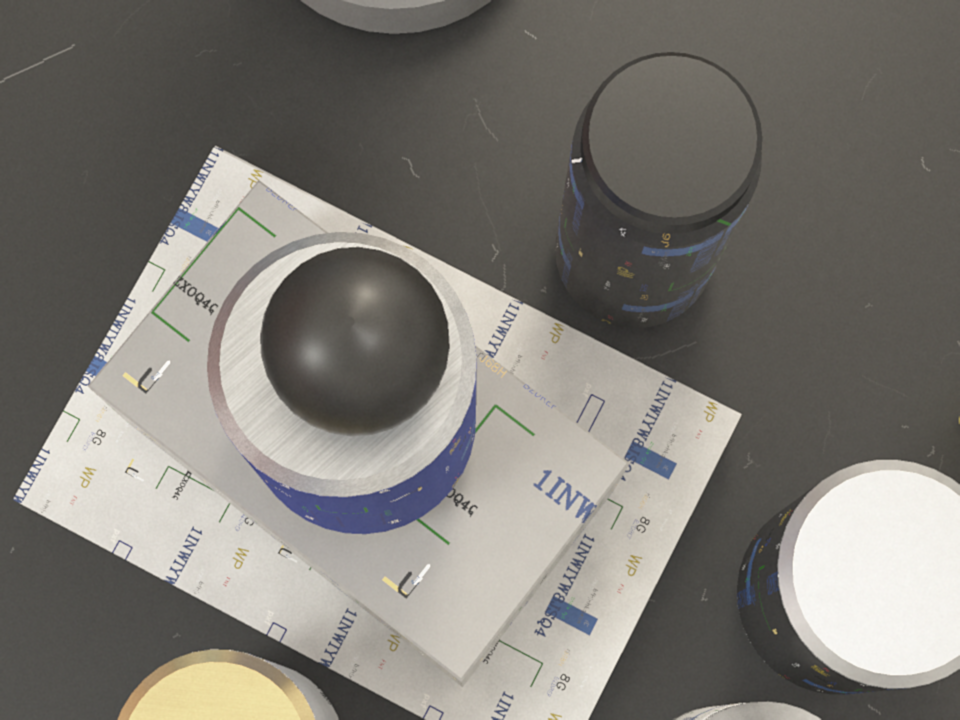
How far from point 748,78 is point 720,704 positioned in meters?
0.245

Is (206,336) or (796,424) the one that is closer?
(206,336)

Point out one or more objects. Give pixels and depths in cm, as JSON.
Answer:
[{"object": "jar", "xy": [655, 187], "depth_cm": 61.0}]

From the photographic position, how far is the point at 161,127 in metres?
0.773

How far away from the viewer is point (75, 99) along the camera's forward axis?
2.543ft

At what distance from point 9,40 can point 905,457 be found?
0.388m

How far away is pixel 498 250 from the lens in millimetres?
764

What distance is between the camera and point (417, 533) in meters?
0.635

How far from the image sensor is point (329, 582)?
0.708 metres

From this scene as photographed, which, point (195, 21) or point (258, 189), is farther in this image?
point (195, 21)

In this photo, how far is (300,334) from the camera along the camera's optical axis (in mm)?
488

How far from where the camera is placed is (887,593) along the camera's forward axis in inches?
24.81

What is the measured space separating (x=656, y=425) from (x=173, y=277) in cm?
18.7

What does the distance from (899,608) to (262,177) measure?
283 mm

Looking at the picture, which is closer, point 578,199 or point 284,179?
point 578,199

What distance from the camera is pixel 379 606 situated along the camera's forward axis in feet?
2.068

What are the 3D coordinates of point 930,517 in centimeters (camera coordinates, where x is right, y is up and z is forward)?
(14.6, -5.1, 63.5)

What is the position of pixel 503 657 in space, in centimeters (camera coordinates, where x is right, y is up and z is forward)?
(0.8, -10.7, 70.3)
